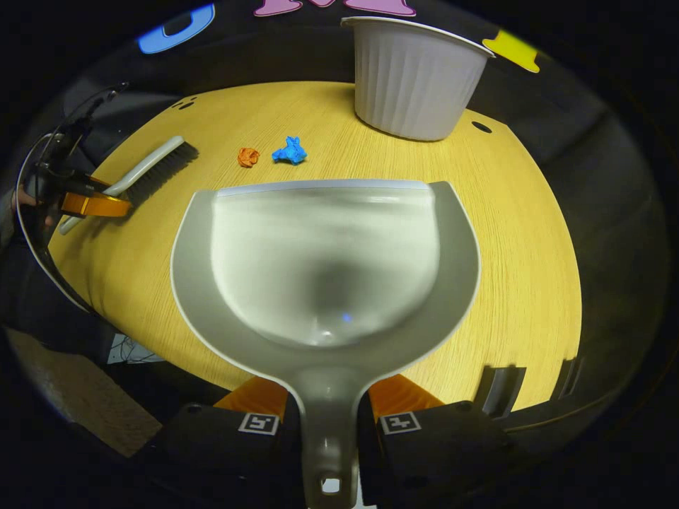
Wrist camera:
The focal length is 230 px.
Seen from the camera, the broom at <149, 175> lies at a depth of 249 millimeters.
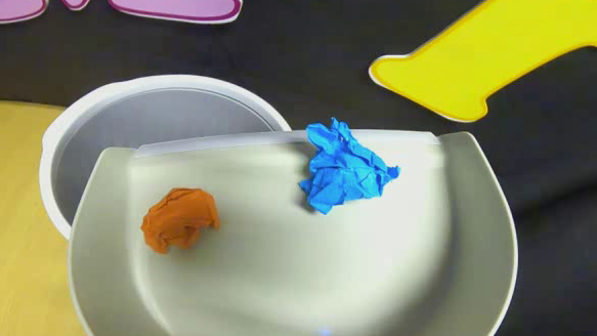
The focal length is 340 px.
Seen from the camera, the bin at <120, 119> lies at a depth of 319 millimeters.
